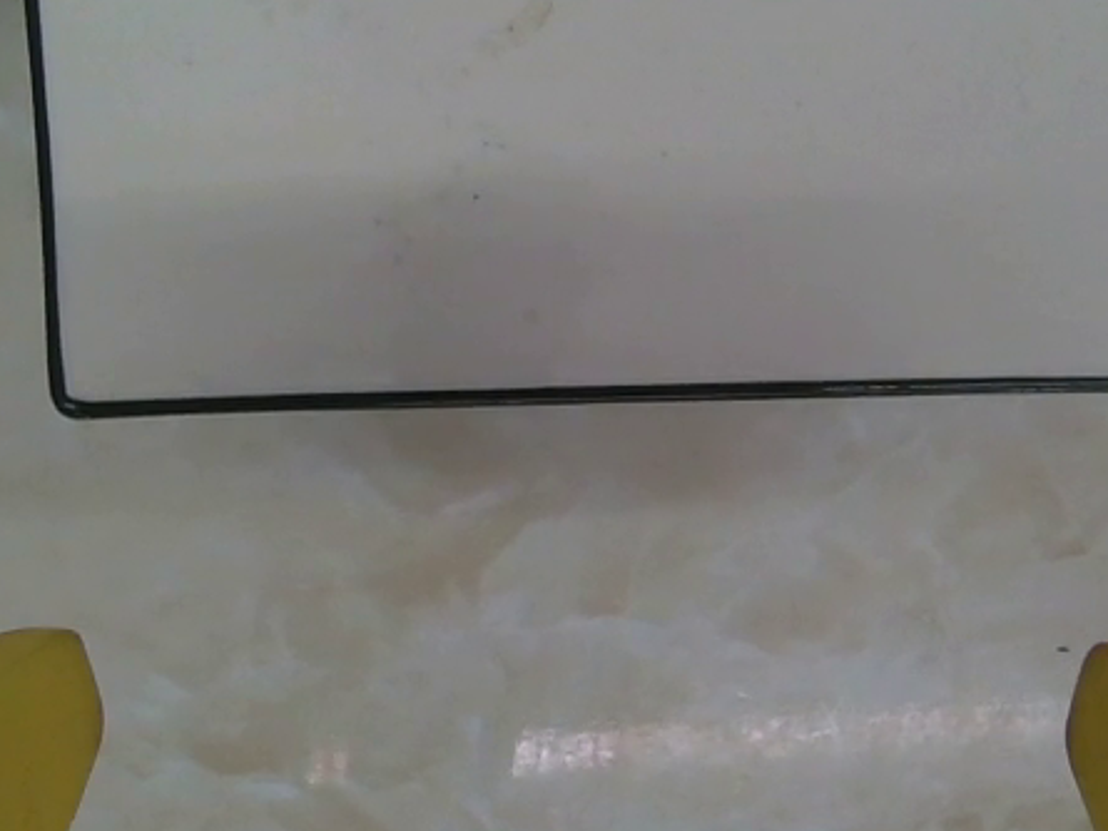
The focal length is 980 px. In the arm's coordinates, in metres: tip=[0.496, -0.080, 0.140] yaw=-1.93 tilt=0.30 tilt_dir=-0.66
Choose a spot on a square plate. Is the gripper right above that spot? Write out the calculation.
Square plate: at (506, 60)
Spot straight below the gripper: (532, 394)
Error right in the picture ≈ -0.005 m
Error up in the picture ≈ 0.068 m
Picture right, in the arm's axes = (cos(yaw), sin(yaw)) = (cos(-1.93), sin(-1.93)) = (-0.352, -0.936)
Picture up, in the arm's axes = (-sin(yaw), cos(yaw)) = (0.936, -0.352)
Move = error right * picture right + error up * picture up = -0.005 * (-0.352, -0.936) + 0.068 * (0.936, -0.352) = (0.065, -0.019) m
New position = tip + move = (0.496, -0.080) + (0.065, -0.019) = (0.561, -0.099) m
Distance to move = sqrt(0.065^2 + (-0.019)^2) = 0.068 m
Lined up (within 0.02 m)? 0.068 >= 0.02, so no
